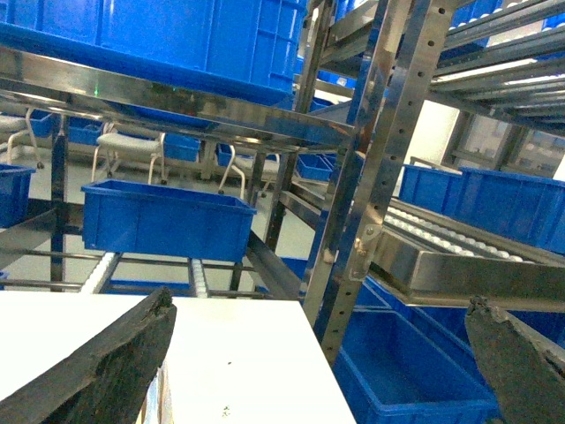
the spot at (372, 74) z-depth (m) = 0.592
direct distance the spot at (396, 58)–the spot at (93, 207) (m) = 0.833
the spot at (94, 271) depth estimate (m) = 0.825
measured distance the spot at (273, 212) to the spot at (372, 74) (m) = 0.798
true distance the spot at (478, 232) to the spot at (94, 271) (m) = 1.024
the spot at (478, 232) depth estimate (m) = 1.017
